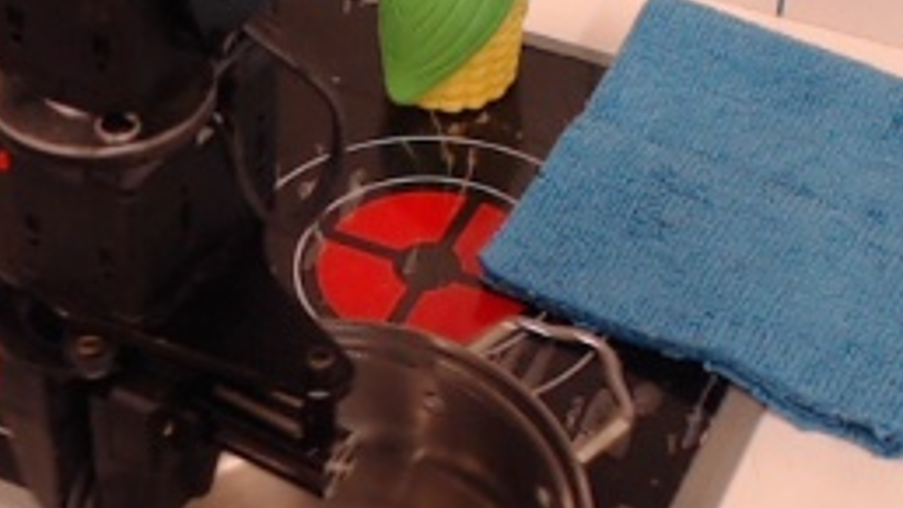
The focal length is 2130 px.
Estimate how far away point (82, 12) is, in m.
0.34
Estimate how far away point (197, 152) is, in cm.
37.5
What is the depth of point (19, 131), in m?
0.35
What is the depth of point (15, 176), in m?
0.38
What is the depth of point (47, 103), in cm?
35.7
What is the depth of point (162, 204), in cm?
37.2
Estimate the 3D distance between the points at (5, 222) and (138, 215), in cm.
4.6
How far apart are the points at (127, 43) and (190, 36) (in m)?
0.01
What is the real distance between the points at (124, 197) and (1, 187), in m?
0.06
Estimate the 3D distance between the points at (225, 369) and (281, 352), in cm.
1.0
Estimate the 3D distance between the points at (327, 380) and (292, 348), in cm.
1.0
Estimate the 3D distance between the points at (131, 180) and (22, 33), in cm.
3.1
